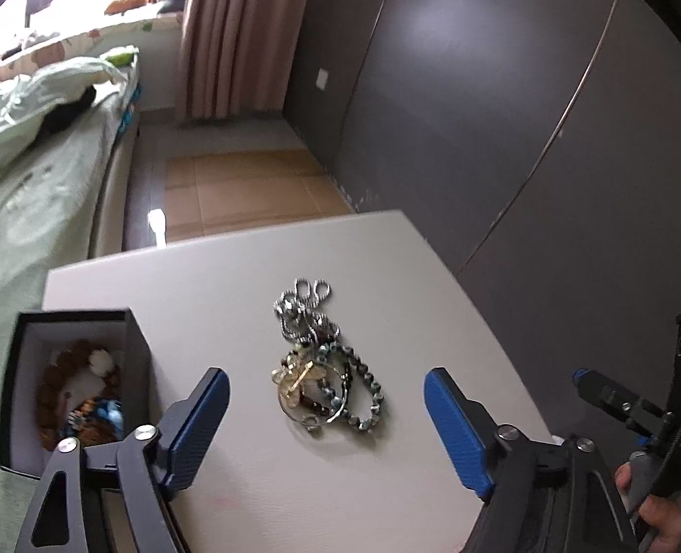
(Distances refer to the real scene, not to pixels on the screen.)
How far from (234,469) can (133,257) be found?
0.215 meters

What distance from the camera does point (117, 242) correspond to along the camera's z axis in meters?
0.578

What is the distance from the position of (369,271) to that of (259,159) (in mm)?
1101

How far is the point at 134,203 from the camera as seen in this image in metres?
0.871

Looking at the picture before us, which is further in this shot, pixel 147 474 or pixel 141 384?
pixel 141 384

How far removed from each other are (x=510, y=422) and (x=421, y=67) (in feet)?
2.816

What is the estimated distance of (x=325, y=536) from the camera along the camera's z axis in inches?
5.64

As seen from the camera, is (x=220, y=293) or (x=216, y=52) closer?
(x=220, y=293)

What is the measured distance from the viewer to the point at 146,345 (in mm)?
185

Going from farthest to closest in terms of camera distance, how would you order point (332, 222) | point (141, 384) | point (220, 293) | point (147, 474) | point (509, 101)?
1. point (509, 101)
2. point (332, 222)
3. point (220, 293)
4. point (141, 384)
5. point (147, 474)

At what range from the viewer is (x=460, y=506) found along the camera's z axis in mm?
173

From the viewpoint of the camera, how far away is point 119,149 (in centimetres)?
64.4

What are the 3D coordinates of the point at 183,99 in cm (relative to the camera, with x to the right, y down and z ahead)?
(-76.2, -89.2, 114.7)

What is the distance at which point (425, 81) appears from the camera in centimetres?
68.2

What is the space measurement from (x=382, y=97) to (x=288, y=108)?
84.6cm

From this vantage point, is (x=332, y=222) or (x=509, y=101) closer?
(x=332, y=222)

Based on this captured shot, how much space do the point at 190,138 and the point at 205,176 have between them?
1.235ft

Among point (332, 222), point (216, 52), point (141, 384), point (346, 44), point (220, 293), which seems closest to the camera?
point (141, 384)

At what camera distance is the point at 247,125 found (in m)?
1.414

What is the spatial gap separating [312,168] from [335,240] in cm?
103.3

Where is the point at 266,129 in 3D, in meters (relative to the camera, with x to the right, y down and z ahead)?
(-0.386, -0.795, 1.433)

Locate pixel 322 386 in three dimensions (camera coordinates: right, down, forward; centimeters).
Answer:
(-1.3, 8.3, 21.5)

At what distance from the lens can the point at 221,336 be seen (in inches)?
8.75
